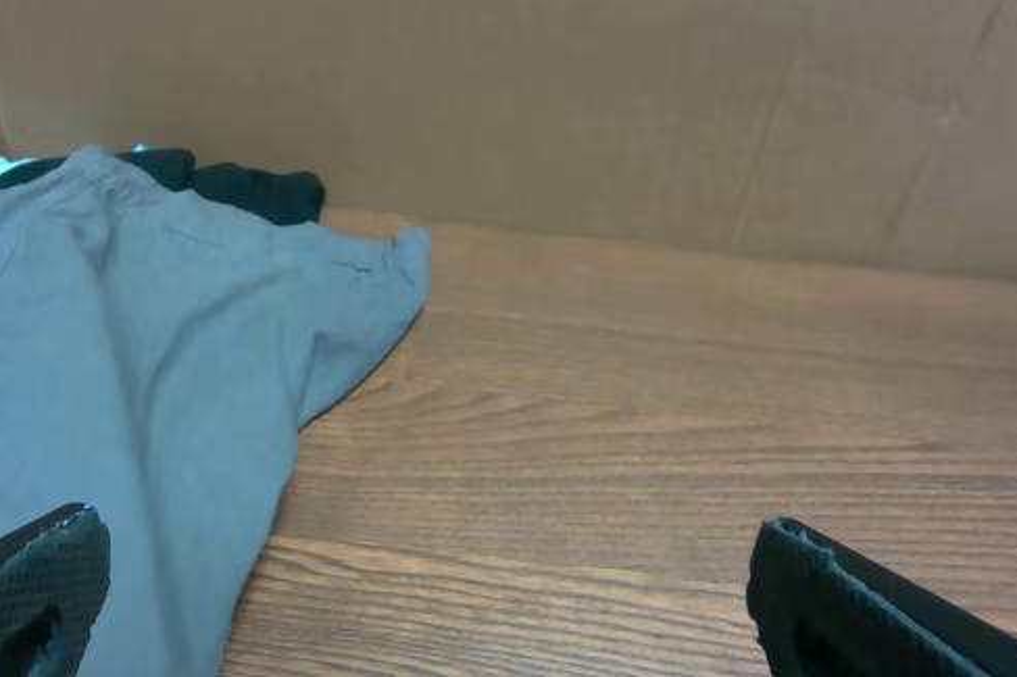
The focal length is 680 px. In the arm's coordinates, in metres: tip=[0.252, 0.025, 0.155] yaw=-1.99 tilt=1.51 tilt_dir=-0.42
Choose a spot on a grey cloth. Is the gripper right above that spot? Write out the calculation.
Grey cloth: pixel (59, 342)
Where the gripper would land: below the image
Offset right in the image ~ -0.163 m
Offset up in the image ~ 0.194 m
Image right, in the arm's axes = (cos(yaw), sin(yaw)) = (cos(-1.99), sin(-1.99)) = (-0.407, -0.913)
Image up, in the arm's axes = (-sin(yaw), cos(yaw)) = (0.913, -0.407)
Move = offset right * image right + offset up * image up = -0.163 * (-0.407, -0.913) + 0.194 * (0.913, -0.407) = (0.243, 0.070) m
Target = tip + move = (0.252, 0.025) + (0.243, 0.070) = (0.495, 0.095) m
Length of the move = sqrt(0.243**2 + 0.070**2) = 0.253 m
Lined up (within 0.02 m)? 0.253 >= 0.02, so no
